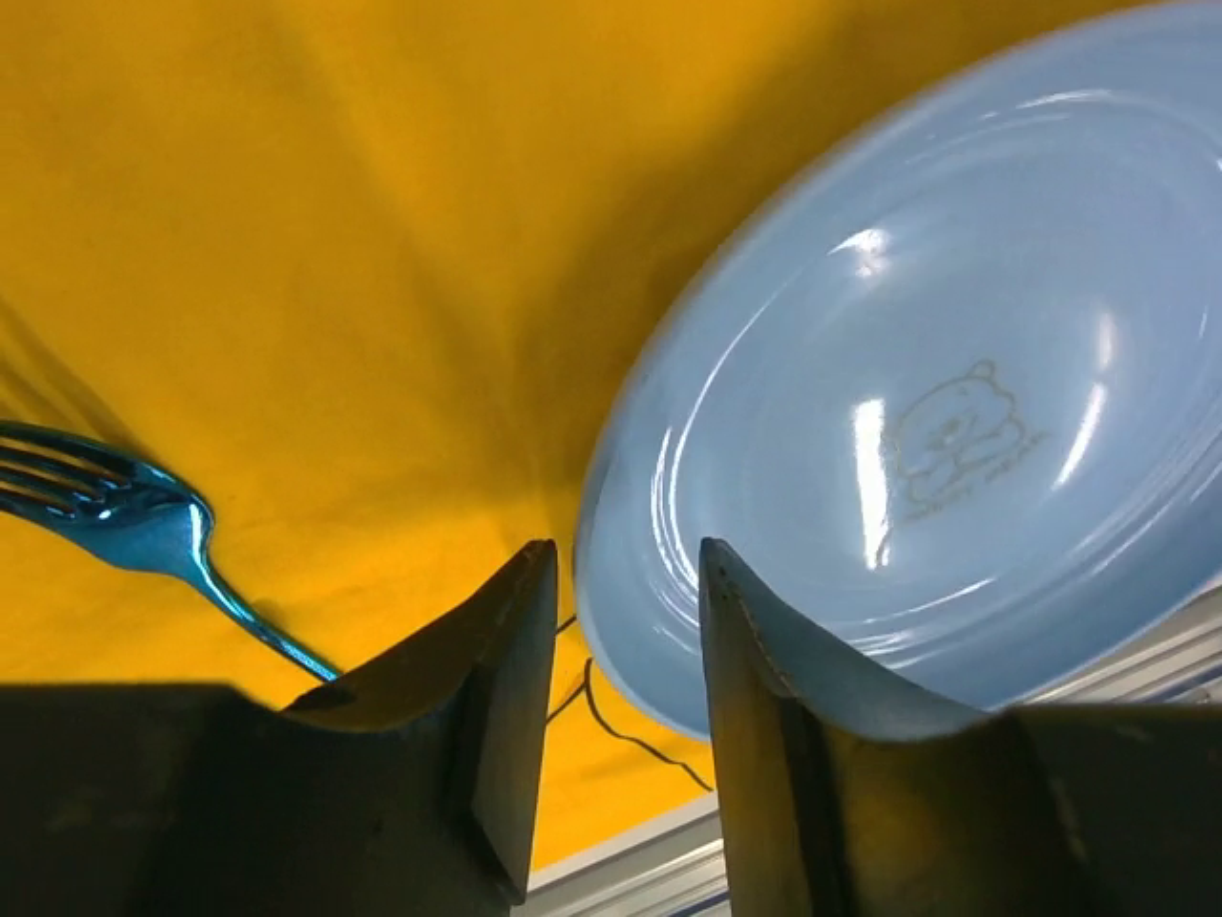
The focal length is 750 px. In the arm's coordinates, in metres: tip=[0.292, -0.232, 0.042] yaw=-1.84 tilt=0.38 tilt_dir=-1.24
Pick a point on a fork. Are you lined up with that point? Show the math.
Fork: pixel (121, 507)
Where the gripper would land: (614, 530)
Offset right in the picture ≈ -0.088 m
Offset up in the picture ≈ 0.019 m
Picture right, in the arm's axes = (cos(yaw), sin(yaw)) = (cos(-1.84), sin(-1.84)) = (-0.266, -0.964)
Picture up, in the arm's axes = (-sin(yaw), cos(yaw)) = (0.964, -0.266)
Move = offset right × picture right + offset up × picture up = -0.088 × (-0.266, -0.964) + 0.019 × (0.964, -0.266) = (0.042, 0.080) m
New position = tip + move = (0.292, -0.232) + (0.042, 0.080) = (0.334, -0.152) m
Distance to move = √(0.042² + 0.080²) = 0.090 m
Lined up (within 0.02 m)? 0.090 ≥ 0.02, so no
